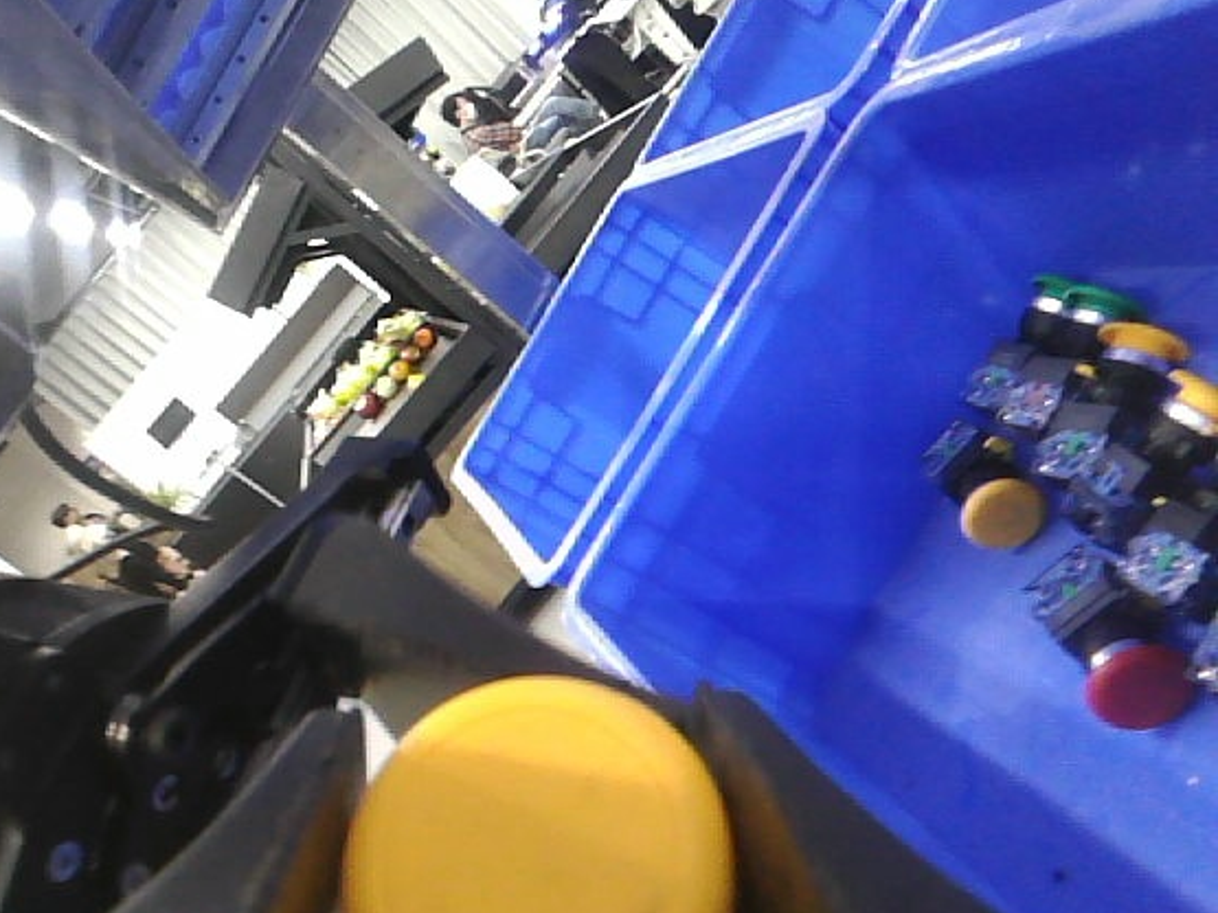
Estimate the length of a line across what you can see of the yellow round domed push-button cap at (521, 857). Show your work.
Real size ≈ 3.3 cm
Endpoints: (345, 857), (731, 857)
Apparent size = 731 - 345 = 386 px
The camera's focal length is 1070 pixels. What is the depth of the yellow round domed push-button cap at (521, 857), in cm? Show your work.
Depth = focal length · real size / apparent size = 1070 · 3.3 / 386 = 9.1 cm
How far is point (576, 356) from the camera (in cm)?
103.7
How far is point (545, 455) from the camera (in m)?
1.049
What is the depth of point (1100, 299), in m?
0.519
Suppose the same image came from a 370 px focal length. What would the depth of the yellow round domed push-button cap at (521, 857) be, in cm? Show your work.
Depth = focal length · real size / apparent size = 370 · 3.3 / 386 = 3.2 cm
